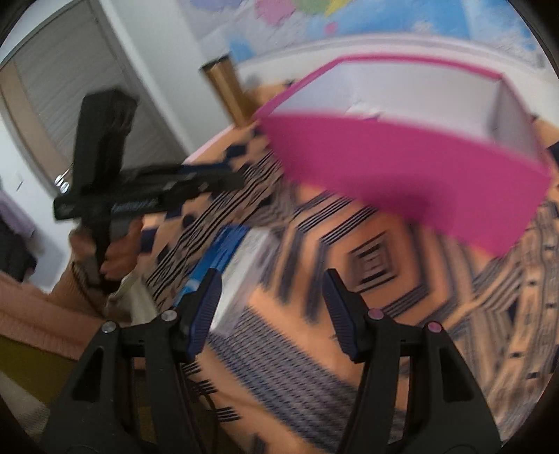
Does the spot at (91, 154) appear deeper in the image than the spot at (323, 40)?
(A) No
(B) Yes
A
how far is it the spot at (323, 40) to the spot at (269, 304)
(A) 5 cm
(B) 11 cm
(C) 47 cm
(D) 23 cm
C
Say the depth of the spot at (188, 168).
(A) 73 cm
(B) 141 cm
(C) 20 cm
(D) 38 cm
C
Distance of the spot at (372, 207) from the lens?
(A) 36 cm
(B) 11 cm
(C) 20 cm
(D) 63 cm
C
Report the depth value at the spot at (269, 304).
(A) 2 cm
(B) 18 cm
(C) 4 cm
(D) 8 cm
B
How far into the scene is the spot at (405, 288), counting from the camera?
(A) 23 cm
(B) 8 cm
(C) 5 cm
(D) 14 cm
D
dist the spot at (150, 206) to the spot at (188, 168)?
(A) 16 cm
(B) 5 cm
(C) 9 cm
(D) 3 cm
C
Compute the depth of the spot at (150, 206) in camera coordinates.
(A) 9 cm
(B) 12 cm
B
